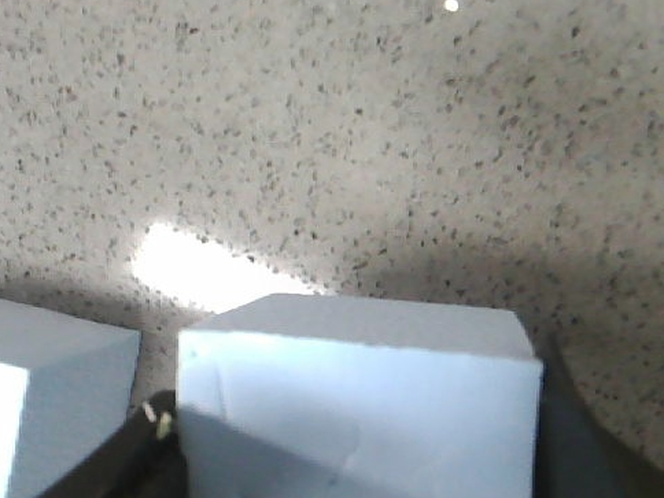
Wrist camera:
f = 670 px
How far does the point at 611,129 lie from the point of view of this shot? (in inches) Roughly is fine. Somewhere near 8 in.
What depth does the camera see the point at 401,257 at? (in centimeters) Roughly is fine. 20 cm from the camera.
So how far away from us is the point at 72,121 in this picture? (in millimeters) Approximately 221 mm.
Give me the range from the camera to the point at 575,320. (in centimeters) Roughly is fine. Roughly 20 cm from the viewpoint.
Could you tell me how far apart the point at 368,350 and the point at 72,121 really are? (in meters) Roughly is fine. roughly 0.15 m
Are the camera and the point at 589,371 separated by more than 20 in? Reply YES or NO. NO
